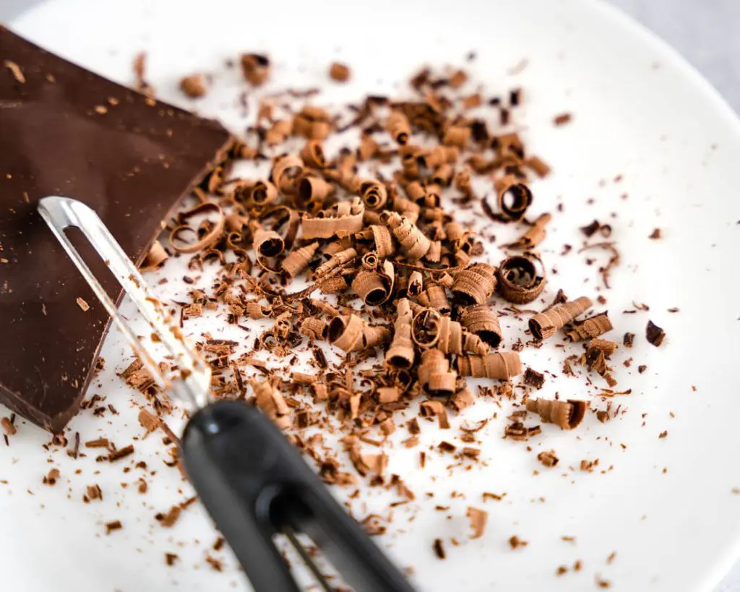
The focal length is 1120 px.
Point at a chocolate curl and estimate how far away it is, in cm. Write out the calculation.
Position in the image: (444, 334)
Edge pixels: (411, 321), (488, 350)
Apparent span = sqrt((488 - 411)**2 + (350 - 321)**2) = 82 px
Actual span ~ 2.2 cm
Distance = focal length * actual span / apparent span = 1120 * 2.2 / 82 = 30.0 cm
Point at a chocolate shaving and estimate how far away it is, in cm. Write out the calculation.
Position in the image: (559, 411)
Edge pixels: (527, 406), (584, 415)
Apparent span = sqrt((584 - 527)**2 + (415 - 406)**2) = 58 px
Actual span ~ 1.6 cm
Distance = focal length * actual span / apparent span = 1120 * 1.6 / 58 = 30.9 cm
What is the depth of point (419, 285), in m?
0.315
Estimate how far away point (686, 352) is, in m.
0.317
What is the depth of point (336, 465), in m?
0.295
